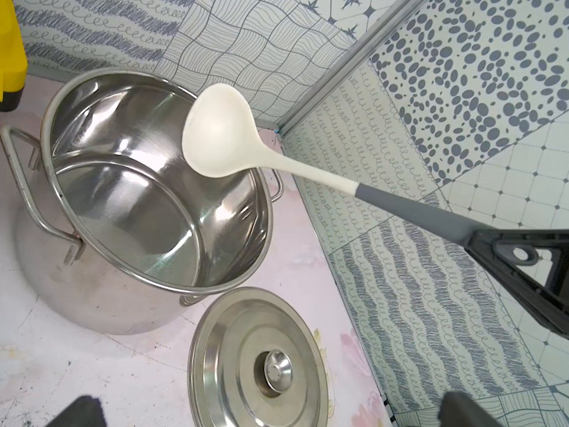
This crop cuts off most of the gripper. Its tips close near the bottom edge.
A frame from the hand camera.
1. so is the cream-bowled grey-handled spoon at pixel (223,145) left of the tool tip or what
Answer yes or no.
yes
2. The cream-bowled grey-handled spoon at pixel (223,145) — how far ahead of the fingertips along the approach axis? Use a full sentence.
To be level with the cream-bowled grey-handled spoon at pixel (223,145), the gripper must still advance 23.1 centimeters.
